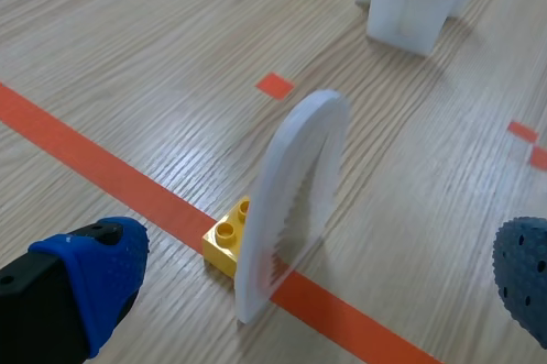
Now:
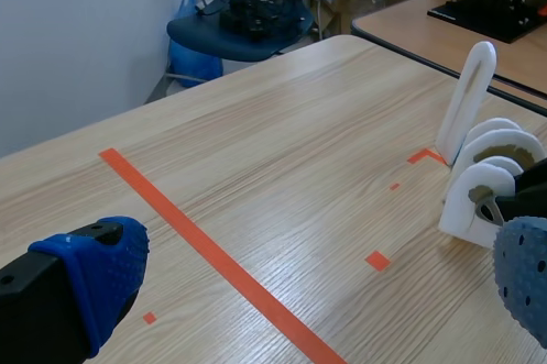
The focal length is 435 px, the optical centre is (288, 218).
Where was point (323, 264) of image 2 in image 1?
[191, 99]
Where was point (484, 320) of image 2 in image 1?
[432, 148]
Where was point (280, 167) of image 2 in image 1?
out of view
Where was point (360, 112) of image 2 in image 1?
out of view
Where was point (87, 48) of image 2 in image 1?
out of view
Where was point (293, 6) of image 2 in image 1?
out of view
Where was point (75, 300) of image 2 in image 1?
on the gripper
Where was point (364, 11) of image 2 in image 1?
out of view
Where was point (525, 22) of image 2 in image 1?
out of view
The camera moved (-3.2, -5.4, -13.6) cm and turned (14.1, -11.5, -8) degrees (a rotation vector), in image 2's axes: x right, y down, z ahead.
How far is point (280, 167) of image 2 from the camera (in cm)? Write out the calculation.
In image 1: out of view, so can't triangulate
Depth ≈ 52.1 cm
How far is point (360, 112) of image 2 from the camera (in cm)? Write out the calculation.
In image 1: out of view, so can't triangulate
Depth ≈ 62.3 cm
